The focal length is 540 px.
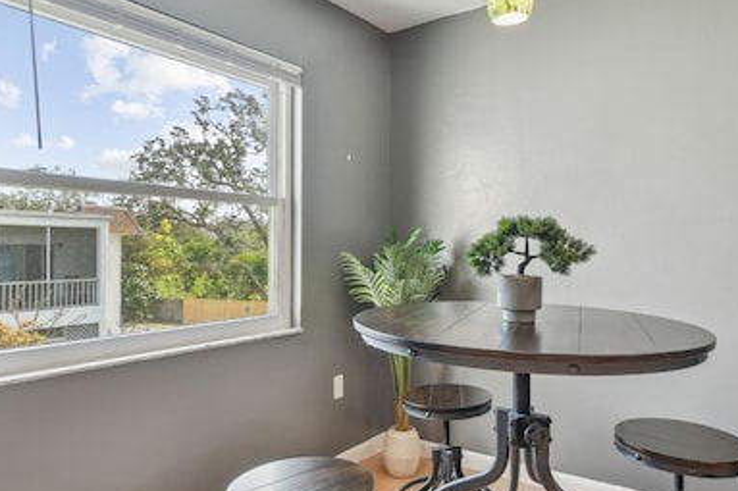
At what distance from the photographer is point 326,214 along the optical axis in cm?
292

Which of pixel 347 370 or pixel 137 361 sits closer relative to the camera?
pixel 137 361

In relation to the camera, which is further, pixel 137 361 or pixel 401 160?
pixel 401 160

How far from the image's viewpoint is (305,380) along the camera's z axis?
9.10ft

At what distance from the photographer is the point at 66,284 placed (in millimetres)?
1910

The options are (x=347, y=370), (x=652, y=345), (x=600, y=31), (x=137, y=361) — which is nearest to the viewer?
(x=652, y=345)

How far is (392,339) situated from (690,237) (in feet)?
5.63

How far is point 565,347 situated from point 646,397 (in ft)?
5.01

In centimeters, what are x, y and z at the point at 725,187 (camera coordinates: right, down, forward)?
(156, -25, 227)

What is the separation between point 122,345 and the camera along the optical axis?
207 cm

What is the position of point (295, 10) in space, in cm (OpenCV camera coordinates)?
(-36, -119, 272)

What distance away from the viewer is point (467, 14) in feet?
9.89

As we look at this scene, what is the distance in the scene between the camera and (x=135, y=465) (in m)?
2.04

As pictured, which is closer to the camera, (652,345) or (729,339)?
(652,345)

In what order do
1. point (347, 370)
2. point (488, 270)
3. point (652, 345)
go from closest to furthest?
1. point (652, 345)
2. point (488, 270)
3. point (347, 370)

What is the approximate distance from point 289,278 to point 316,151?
0.68 meters

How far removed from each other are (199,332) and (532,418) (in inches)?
57.1

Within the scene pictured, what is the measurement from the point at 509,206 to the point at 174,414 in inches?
74.9

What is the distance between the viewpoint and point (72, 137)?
1932 millimetres

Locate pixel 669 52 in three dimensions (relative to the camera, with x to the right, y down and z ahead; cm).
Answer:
(139, -89, 240)

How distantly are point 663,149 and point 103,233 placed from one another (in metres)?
2.41

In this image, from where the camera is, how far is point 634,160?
2.50 m

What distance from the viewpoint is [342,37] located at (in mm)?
2999
